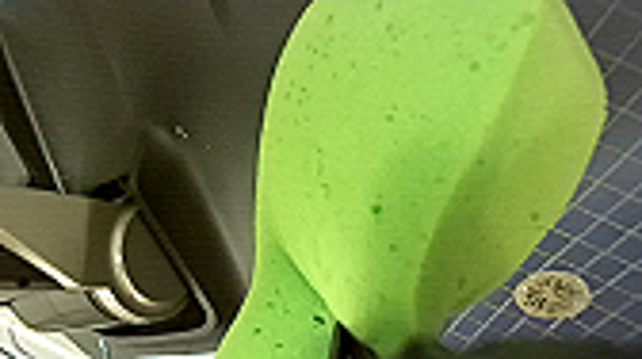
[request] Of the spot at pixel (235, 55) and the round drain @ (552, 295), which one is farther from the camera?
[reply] It would be the round drain @ (552, 295).
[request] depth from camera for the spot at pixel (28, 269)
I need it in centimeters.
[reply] Roughly 25.1 cm.
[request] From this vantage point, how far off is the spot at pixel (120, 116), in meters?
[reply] 0.361 m.
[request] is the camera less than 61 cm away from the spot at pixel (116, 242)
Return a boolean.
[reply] True
